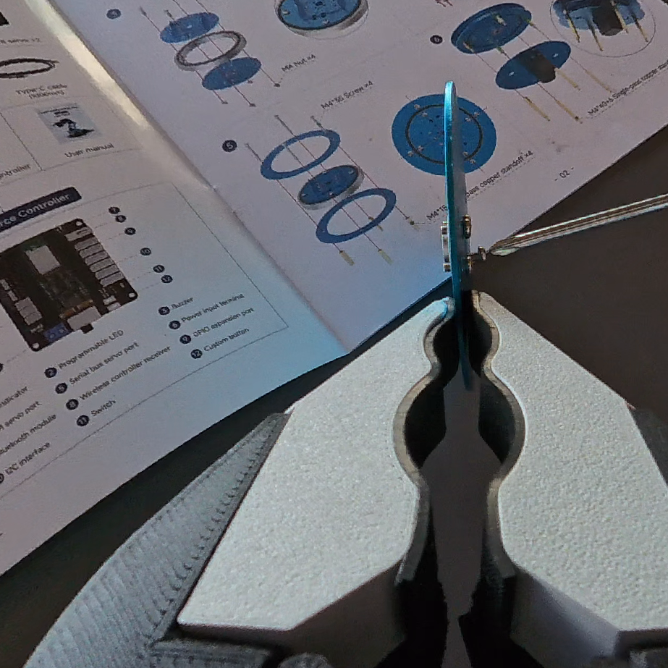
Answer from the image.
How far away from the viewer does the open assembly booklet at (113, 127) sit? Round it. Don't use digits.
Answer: Twenty-three centimetres
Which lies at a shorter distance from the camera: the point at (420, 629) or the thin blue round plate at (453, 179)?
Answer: The thin blue round plate at (453, 179)
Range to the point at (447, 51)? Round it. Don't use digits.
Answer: Twenty-four centimetres
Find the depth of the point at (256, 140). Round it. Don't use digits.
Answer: Twenty-three centimetres
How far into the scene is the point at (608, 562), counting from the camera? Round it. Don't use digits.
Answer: Six centimetres
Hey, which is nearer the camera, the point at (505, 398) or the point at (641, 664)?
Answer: The point at (641, 664)
